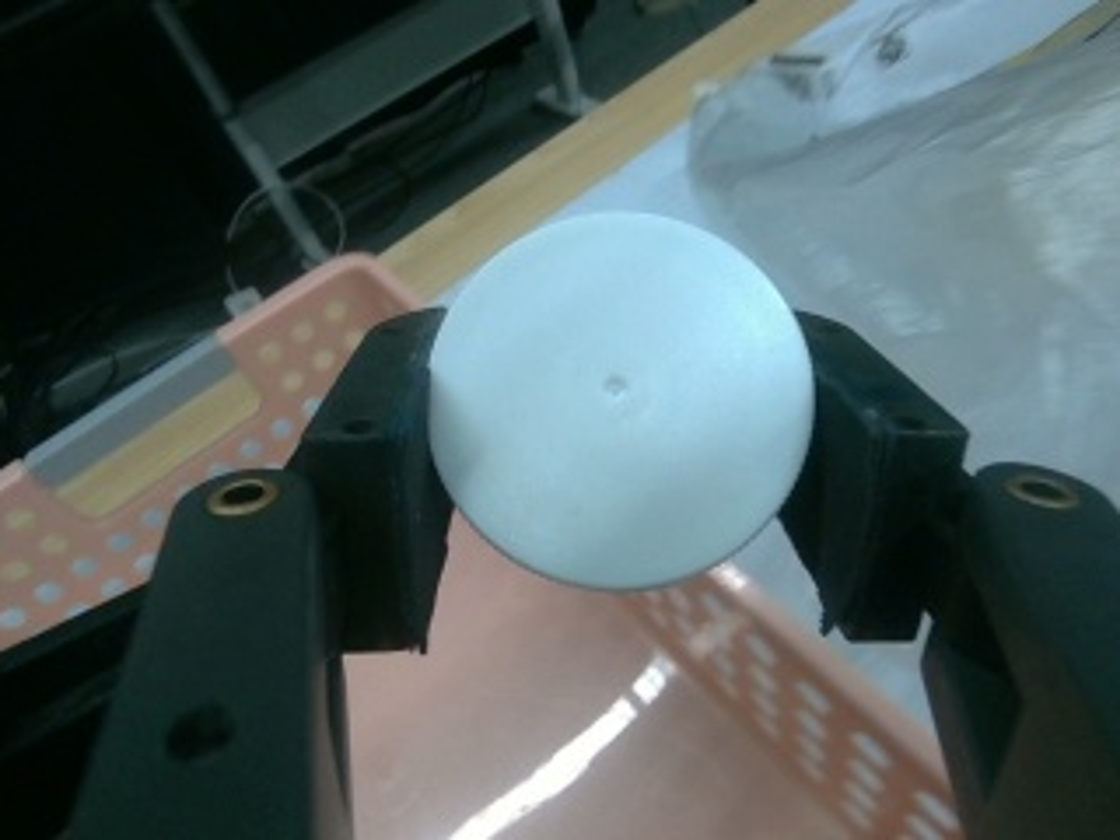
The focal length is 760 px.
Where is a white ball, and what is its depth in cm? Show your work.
Location: (617, 400)
Opposite edges: (432, 400), (813, 400)
Size in the image = 813 − 432 = 381 px
Actual size ≈ 4.7 cm
Depth = focal length × actual size ÷ size in the image = 760 × 4.7 ÷ 381 = 9.4 cm
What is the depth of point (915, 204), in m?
0.333
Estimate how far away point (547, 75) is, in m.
2.037
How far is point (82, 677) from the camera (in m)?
0.070
